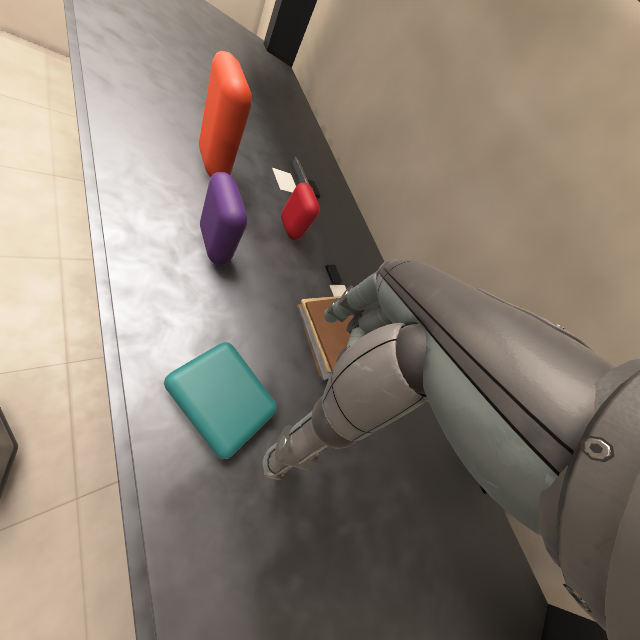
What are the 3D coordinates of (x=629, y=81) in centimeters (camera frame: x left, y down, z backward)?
(-64.6, -49.8, -49.3)

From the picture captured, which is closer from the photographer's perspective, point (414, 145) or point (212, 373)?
point (212, 373)

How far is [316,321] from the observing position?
21.19 inches

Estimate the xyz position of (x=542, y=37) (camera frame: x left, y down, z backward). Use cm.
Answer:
(-54.6, -69.4, -58.0)

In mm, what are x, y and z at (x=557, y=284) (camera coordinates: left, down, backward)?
(-612, -91, -608)

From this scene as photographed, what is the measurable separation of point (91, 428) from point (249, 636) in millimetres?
878

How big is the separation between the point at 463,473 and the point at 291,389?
57.0 cm

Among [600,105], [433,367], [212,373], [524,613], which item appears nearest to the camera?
[433,367]

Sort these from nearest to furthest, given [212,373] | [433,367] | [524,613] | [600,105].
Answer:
[433,367]
[212,373]
[600,105]
[524,613]

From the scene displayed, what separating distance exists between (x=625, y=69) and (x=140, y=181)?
103.7cm

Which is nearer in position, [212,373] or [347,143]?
[212,373]

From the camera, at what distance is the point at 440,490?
588 mm

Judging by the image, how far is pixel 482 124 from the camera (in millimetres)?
690

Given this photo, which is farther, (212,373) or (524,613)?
(524,613)

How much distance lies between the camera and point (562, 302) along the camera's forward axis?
605mm

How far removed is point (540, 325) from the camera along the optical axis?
0.066 meters

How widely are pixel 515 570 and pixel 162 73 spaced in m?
1.638

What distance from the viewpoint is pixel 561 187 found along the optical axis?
0.584m

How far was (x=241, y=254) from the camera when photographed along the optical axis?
0.550 m

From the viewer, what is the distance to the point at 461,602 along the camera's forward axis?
49.4cm

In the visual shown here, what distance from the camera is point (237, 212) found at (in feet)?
1.303

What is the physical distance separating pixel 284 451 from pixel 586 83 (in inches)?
37.88

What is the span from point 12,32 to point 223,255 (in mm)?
2143
